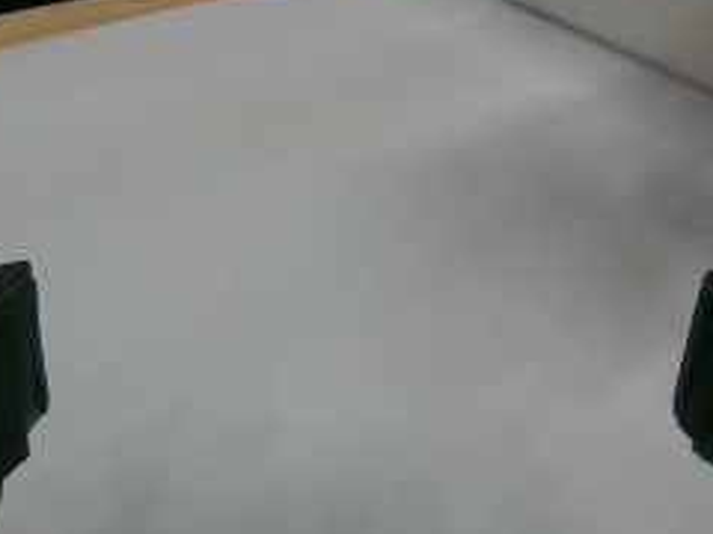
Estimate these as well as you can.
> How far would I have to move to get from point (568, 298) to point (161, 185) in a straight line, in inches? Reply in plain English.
The Euclidean distance from point (568, 298) to point (161, 185) measures 6.7 in.
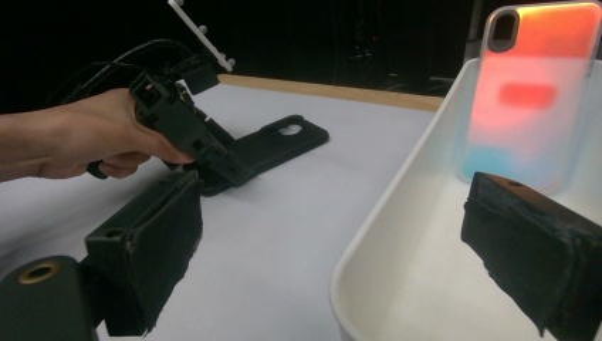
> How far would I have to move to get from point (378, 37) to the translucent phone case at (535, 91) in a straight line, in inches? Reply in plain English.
The Euclidean distance from point (378, 37) to the translucent phone case at (535, 91) measures 74.4 in.
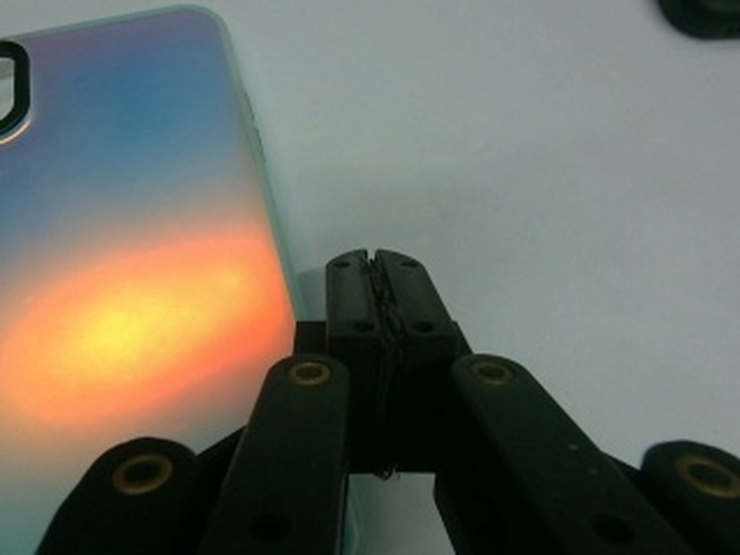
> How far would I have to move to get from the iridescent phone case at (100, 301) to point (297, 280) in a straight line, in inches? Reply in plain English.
The Euclidean distance from the iridescent phone case at (100, 301) to point (297, 280) measures 1.7 in.
